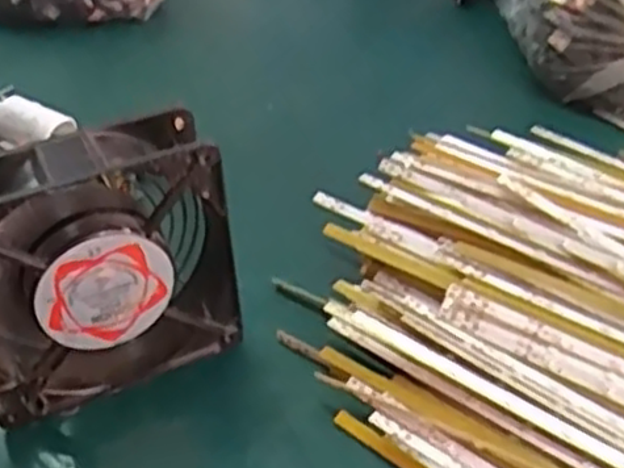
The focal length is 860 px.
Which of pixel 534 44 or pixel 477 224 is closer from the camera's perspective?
pixel 477 224

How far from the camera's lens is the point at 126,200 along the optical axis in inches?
14.93

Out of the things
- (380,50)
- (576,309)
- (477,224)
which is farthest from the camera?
(380,50)

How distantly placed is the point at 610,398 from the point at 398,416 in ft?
0.280

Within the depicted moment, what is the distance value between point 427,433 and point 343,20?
475 mm

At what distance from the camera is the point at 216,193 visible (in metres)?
0.375

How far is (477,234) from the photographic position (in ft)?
1.382

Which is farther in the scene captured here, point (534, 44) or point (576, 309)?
point (534, 44)

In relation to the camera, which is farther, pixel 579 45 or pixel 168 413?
pixel 579 45

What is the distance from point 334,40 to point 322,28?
0.021m

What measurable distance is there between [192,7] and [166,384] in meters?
0.449

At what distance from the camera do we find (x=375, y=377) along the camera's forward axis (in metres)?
0.392

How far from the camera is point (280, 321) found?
44.3cm

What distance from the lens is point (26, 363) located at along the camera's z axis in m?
0.401

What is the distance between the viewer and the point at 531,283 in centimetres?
39.9

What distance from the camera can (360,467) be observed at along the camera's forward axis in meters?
0.372

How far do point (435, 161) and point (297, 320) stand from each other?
0.110 m

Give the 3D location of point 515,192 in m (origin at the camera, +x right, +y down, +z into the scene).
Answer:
(0.099, -0.020, 0.424)

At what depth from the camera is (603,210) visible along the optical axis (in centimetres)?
41.6

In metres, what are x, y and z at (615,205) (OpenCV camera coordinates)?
(0.146, -0.014, 0.422)

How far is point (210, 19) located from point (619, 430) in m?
0.529

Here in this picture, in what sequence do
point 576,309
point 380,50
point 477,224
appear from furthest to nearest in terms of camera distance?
point 380,50
point 477,224
point 576,309

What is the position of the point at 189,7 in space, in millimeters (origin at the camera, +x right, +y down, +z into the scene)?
(-110, -204, 765)
